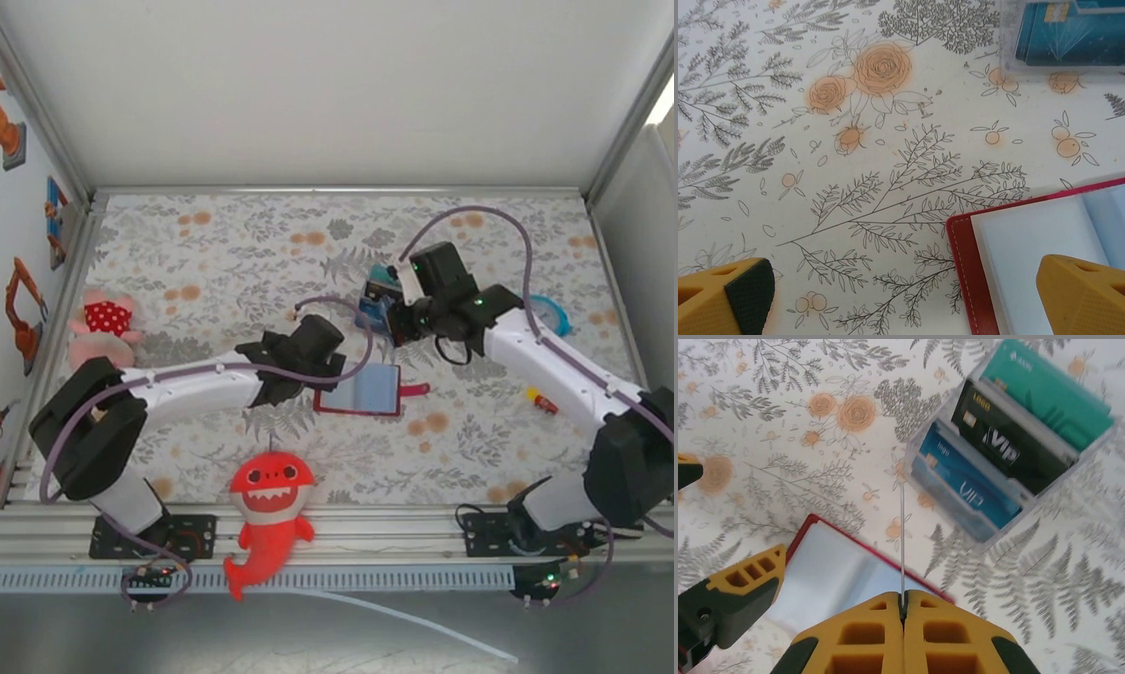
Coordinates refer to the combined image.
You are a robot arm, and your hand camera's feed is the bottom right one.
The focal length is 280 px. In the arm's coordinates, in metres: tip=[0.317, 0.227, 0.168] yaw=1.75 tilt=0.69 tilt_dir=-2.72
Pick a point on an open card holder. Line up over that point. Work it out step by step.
Open card holder: at (839, 569)
Spot straight below the gripper: (938, 579)
Offset right in the image ~ -0.090 m
Offset up in the image ~ 0.008 m
Image right, in the arm's axes = (cos(yaw), sin(yaw)) = (cos(1.75), sin(1.75)) = (-0.178, 0.984)
Image up, in the arm's axes = (-sin(yaw), cos(yaw)) = (-0.984, -0.178)
Move = offset right * image right + offset up * image up = -0.090 * (-0.178, 0.984) + 0.008 * (-0.984, -0.178) = (0.008, -0.090) m
New position = tip + move = (0.317, 0.227) + (0.008, -0.090) = (0.325, 0.137) m
Length of the move = sqrt(0.008**2 + (-0.090)**2) = 0.090 m
Lined up before moving (within 0.02 m)? 0.090 >= 0.02, so no
